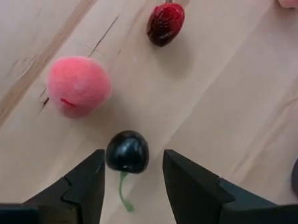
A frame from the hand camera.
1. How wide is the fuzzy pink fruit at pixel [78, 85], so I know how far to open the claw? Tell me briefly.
Close to 3.0 cm.
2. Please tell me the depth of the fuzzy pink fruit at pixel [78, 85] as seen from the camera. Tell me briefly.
Roughly 10.2 cm.
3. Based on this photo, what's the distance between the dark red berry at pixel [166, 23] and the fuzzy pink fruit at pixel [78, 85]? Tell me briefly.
I'd say 5.9 cm.
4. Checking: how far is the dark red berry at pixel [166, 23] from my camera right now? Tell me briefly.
Somewhere near 11.6 cm.
